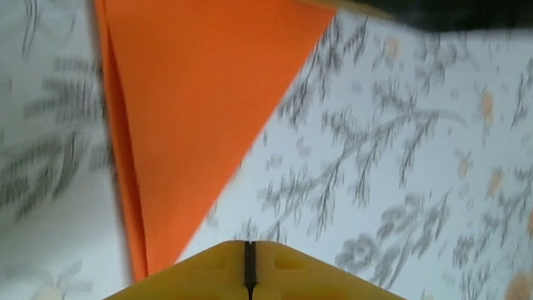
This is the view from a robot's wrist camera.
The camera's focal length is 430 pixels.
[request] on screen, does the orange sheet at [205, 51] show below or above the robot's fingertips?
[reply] Above.
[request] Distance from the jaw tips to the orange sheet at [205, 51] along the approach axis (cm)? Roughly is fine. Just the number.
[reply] 6
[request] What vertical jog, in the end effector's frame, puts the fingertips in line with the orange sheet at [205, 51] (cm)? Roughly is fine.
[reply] 3 up
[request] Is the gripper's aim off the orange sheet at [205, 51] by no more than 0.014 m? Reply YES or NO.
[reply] NO.
